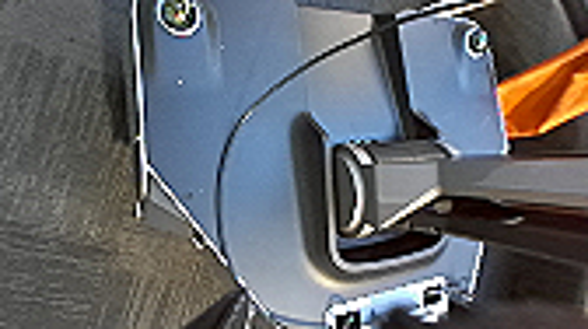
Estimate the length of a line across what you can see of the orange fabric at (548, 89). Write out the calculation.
Real size ~ 15.0 cm
Edges: (538, 69), (565, 121)
Size in pixels = sqrt((565 - 538)**2 + (121 - 69)**2) = 59 px
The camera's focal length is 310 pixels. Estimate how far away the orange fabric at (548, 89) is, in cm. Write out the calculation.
Distance = focal length * real size / size in pixels = 310 * 15.0 / 59 = 78.8 cm
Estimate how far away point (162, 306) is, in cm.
70.5
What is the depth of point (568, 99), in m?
0.761
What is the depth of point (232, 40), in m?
0.453
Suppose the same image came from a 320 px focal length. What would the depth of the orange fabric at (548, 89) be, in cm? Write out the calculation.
Distance = focal length * real size / size in pixels = 320 * 15.0 / 59 = 81.4 cm
